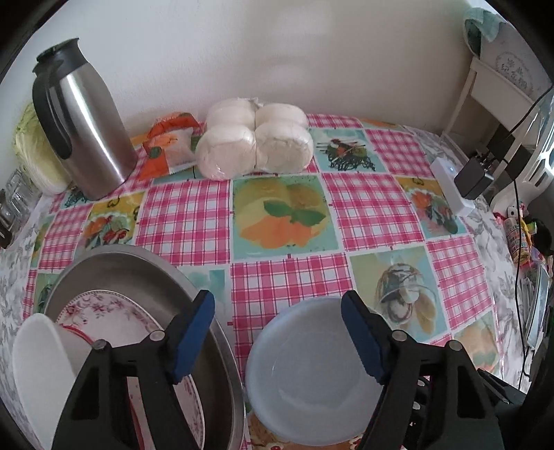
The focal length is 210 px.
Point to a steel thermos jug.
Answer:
[80, 125]

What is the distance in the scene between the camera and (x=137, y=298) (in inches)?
6.32

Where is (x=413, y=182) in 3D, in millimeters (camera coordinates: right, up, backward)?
(227, 92, -290)

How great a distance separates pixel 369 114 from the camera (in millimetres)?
409

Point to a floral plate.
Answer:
(103, 311)

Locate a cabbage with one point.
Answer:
(35, 152)

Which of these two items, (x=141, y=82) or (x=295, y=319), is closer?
(x=295, y=319)

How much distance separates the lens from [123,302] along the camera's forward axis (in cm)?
13.5

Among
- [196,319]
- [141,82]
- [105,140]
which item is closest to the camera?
[196,319]

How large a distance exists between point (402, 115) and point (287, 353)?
1.871 ft

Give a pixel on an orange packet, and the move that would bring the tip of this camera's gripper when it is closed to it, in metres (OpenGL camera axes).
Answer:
(170, 142), offset (-0.151, 0.171, -0.123)

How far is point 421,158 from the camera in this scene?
12.82 inches

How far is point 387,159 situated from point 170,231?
35.3 cm

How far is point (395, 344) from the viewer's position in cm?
6.6

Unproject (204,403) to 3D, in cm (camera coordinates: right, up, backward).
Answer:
(-5.4, -12.5, -11.7)

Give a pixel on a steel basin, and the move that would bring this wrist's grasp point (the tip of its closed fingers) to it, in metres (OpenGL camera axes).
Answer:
(145, 270), offset (-0.109, 0.007, -0.022)

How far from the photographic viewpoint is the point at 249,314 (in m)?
0.190

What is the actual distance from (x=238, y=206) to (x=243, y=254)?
0.204 ft

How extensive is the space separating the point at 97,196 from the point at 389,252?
43.8cm

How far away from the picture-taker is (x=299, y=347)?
0.496 feet

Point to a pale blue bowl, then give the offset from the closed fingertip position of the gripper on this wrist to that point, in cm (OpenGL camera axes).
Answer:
(311, 373), offset (2.8, -7.3, -1.2)

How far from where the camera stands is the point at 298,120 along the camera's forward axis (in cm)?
24.7

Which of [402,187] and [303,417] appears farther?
[402,187]
